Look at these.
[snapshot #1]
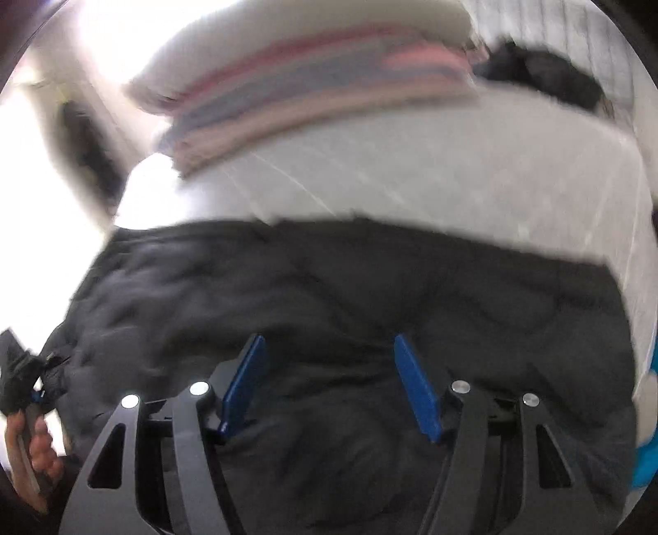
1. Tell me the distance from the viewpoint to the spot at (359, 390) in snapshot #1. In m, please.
Around 0.153m
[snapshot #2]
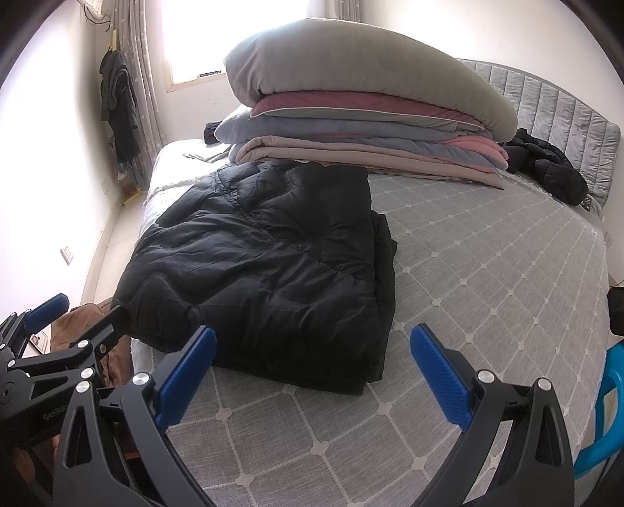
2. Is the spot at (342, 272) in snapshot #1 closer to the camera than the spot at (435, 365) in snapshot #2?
No
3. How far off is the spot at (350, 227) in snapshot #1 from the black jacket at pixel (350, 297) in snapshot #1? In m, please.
Around 0.085m
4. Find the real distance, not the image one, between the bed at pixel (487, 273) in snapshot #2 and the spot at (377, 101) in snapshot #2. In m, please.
Around 0.409m
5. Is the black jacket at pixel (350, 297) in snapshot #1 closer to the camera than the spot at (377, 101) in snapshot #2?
Yes
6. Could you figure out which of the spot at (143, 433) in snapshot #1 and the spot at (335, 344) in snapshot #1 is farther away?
The spot at (335, 344) in snapshot #1
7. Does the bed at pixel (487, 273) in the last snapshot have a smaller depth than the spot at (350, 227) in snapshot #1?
No
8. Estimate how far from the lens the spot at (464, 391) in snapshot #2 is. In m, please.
Around 0.061m
